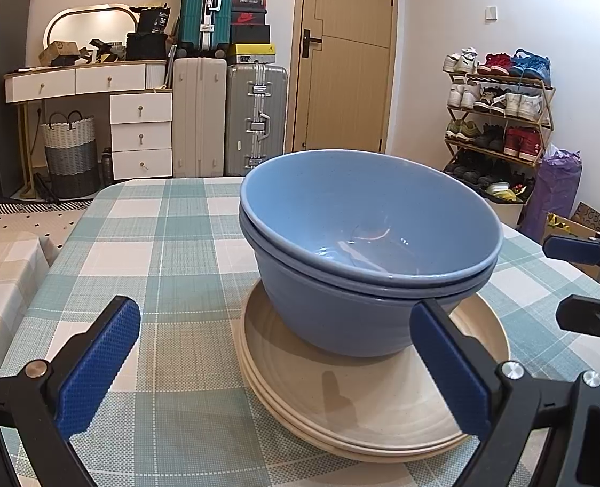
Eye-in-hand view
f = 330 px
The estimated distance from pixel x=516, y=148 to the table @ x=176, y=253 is 2141 millimeters.
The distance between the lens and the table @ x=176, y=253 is 398 millimeters.
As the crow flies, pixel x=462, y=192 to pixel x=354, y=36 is 3011 millimeters.
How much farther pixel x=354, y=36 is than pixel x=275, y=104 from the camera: 661 millimeters.
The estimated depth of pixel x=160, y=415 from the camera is 196 millimeters.
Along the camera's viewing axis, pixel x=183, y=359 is 249 millimeters out.
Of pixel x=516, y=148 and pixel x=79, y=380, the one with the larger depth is pixel x=516, y=148.
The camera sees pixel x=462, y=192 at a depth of 256 millimeters.
